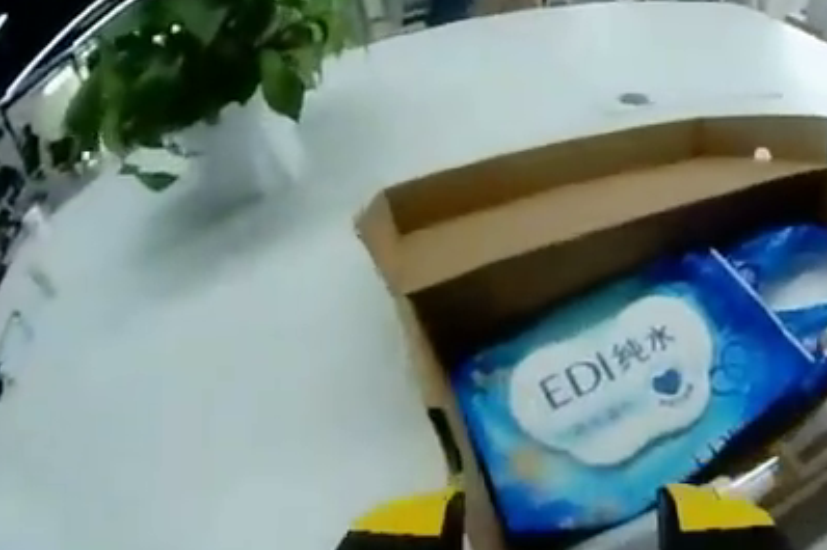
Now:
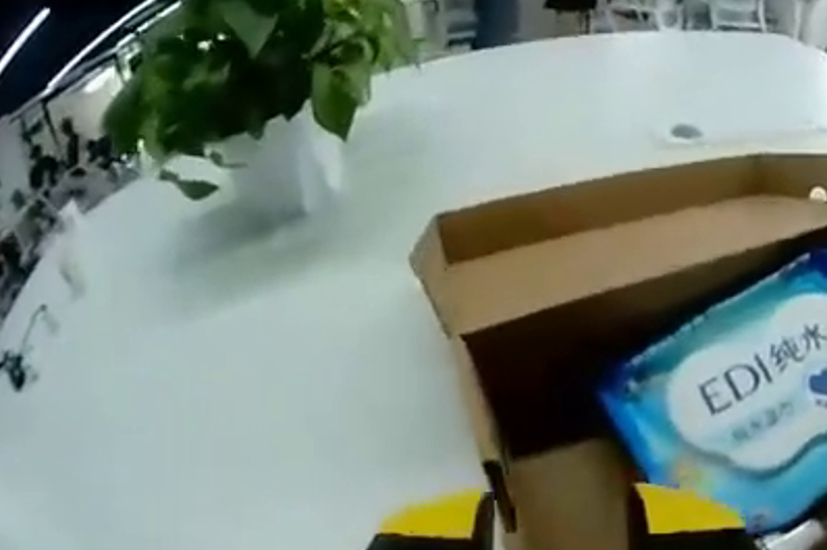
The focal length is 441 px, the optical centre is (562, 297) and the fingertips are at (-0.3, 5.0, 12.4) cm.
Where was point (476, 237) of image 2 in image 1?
[425, 207]
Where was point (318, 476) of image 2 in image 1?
[285, 450]
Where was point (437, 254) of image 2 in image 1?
[387, 224]
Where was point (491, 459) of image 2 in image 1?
[436, 407]
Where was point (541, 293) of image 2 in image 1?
[484, 253]
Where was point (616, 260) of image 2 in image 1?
[558, 221]
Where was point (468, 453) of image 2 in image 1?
[415, 403]
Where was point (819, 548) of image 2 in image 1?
[774, 494]
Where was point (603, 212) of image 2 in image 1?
[548, 177]
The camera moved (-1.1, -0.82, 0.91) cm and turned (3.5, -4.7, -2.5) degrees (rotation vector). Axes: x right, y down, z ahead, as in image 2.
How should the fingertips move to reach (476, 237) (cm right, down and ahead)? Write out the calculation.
Same point in image 1: (425, 207)
Lens distortion: small
Corrected for the turn = (425, 207) rotated by (-3.5, 4.7, 2.5) degrees = (468, 231)
Parallax in x = 468 - 476 = -8 px, too small to triangulate
Depth by eye ≈ 32.8 cm
Right of the camera ≈ -6.5 cm
Down from the camera ≈ -4.6 cm
From the fingertips = (right, down, depth) - fingertips = (-6.5, -4.6, 32.8) - (-0.3, 5.0, 12.4) = (-6.2, -9.6, 20.4) cm
Would closing now pinch that exact spot? no
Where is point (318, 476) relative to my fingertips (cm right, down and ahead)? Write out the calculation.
Same point in image 1: (285, 450)
Lens distortion: too large to triangulate
Depth by eye ≈ 23.1 cm
Right of the camera ≈ -15.4 cm
Down from the camera ≈ 11.3 cm
From the fingertips = (right, down, depth) - fingertips = (-15.4, 11.3, 23.1) - (-0.3, 5.0, 12.4) = (-15.1, 6.3, 10.7) cm
Would closing now pinch that exact spot? no
